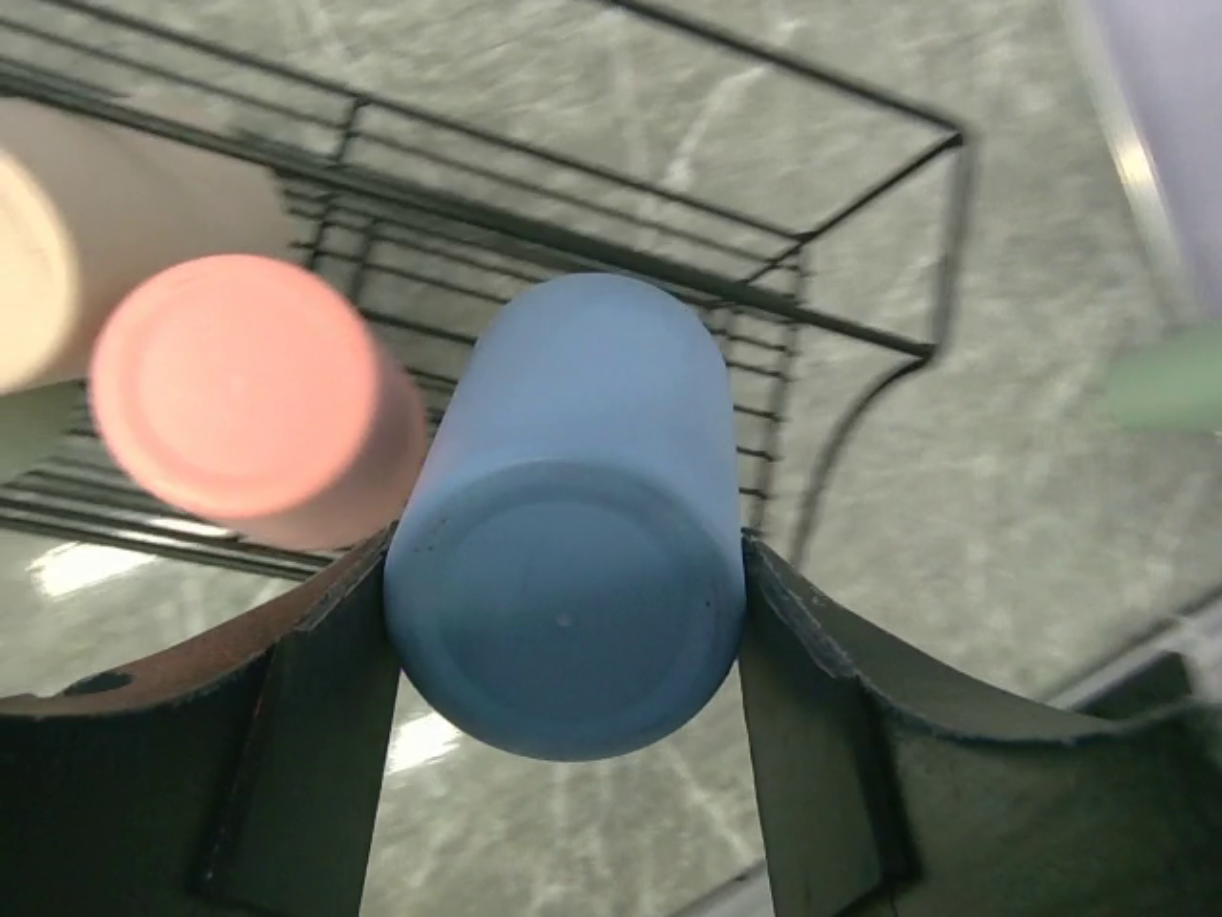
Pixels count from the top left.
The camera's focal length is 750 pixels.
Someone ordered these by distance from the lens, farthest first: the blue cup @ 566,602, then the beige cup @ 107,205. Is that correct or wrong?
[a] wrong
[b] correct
a
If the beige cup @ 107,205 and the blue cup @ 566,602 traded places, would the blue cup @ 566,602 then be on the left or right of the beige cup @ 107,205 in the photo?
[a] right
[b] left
b
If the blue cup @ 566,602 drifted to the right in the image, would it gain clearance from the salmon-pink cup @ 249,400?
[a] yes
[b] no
a
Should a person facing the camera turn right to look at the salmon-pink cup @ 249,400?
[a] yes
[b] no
a
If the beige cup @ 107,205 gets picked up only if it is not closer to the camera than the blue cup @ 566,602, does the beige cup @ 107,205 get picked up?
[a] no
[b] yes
b
